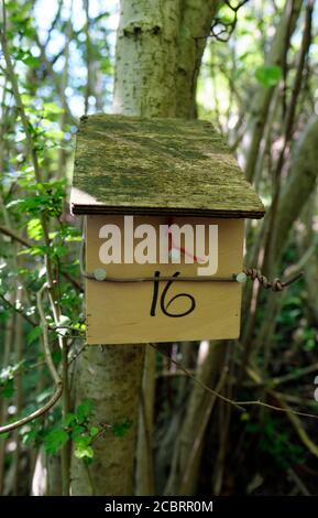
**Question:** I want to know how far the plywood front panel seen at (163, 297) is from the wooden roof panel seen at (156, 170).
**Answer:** 0.126 m

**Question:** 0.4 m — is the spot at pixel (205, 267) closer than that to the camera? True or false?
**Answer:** false

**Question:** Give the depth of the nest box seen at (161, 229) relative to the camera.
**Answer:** 0.687 m

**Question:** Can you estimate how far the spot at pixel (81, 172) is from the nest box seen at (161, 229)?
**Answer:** 0.096 m

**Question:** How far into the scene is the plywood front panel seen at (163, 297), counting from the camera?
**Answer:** 0.700 m

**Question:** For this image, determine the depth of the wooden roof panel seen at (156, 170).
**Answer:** 0.684 m

